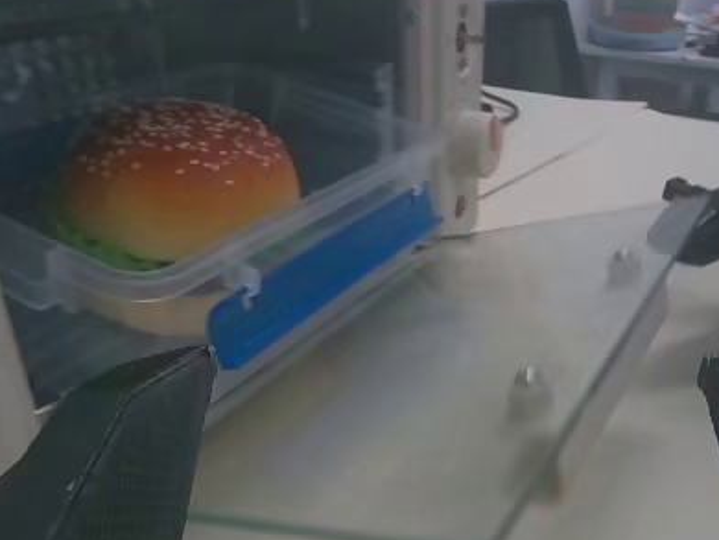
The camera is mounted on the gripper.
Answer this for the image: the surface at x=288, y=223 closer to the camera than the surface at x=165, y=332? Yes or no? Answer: no
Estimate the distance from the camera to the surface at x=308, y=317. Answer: About 257 millimeters.
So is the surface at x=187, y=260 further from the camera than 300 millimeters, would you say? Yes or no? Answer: no
